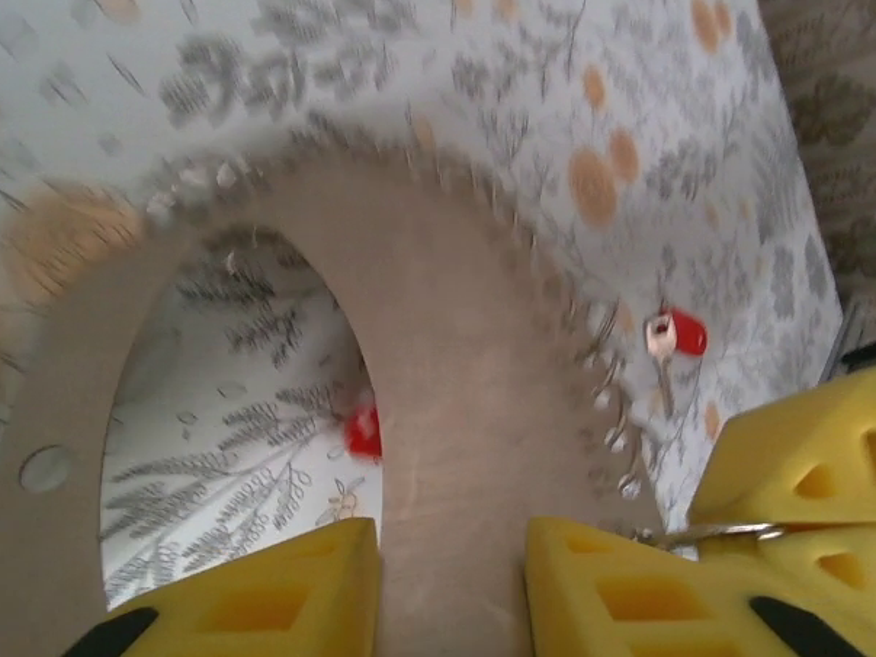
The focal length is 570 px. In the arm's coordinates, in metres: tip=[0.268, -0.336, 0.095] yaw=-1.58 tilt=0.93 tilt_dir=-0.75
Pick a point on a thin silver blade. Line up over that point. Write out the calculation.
Thin silver blade: at (706, 535)
Spot straight below the gripper: (453, 542)
Error right in the picture: about 0.028 m
Error up in the picture: about 0.001 m
Picture right, in the arm's axes = (cos(yaw), sin(yaw)) = (cos(-1.58), sin(-1.58)) = (-0.009, -1.000)
Picture up, in the arm's axes = (-sin(yaw), cos(yaw)) = (1.000, -0.009)
Move = error right * picture right + error up * picture up = 0.028 * (-0.009, -1.000) + 0.001 * (1.000, -0.009) = (0.001, -0.028) m
Target = tip + move = (0.268, -0.336) + (0.001, -0.028) = (0.269, -0.364) m
Length of the move = sqrt(0.001^2 + (-0.028)^2) = 0.028 m
Lined up to begin with (within 0.02 m)? 0.028 >= 0.02, so no
